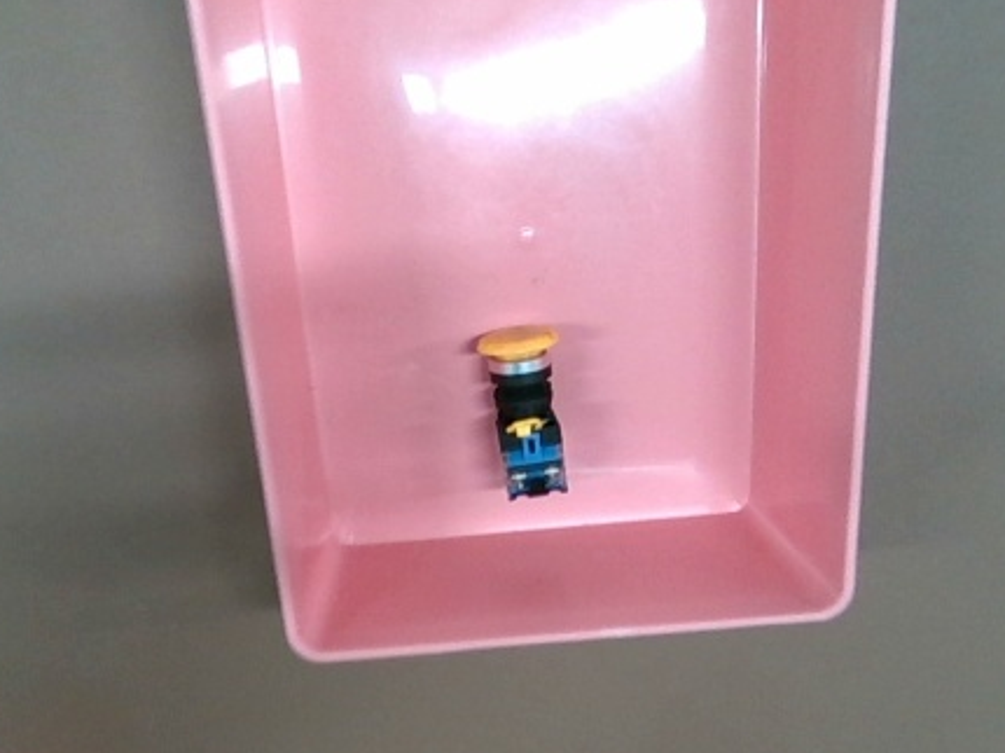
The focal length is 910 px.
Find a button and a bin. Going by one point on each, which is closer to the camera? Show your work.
Button: pixel (527, 410), depth ≈ 42.3 cm
Bin: pixel (253, 335), depth ≈ 35.0 cm
Depths: 35.0 < 42.3
Closer: bin
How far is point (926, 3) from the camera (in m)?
0.389
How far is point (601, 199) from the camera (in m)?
0.418
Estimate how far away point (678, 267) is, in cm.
42.9
